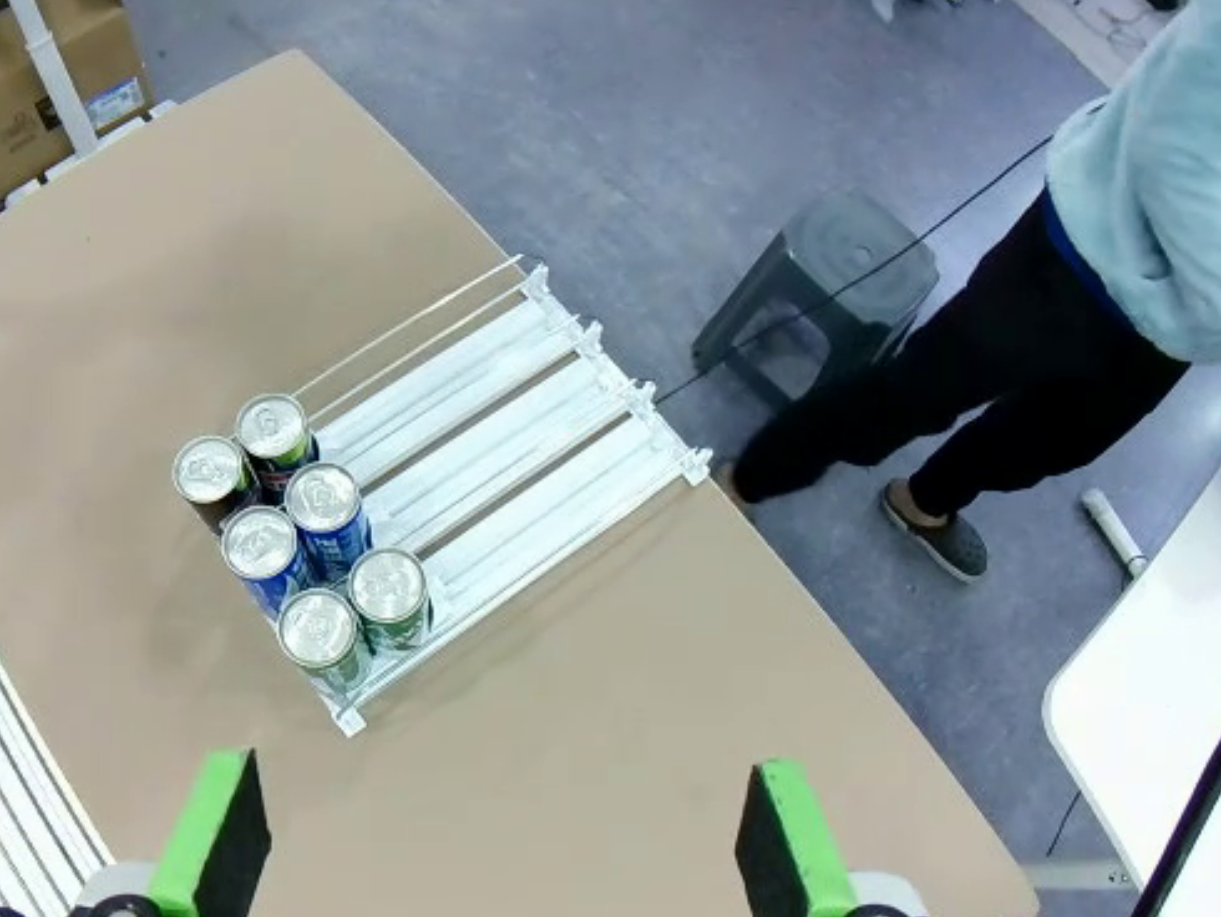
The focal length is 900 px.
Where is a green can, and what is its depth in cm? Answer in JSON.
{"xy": [392, 599], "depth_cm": 58.2}
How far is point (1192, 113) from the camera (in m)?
0.524
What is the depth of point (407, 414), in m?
0.774
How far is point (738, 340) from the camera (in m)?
1.760
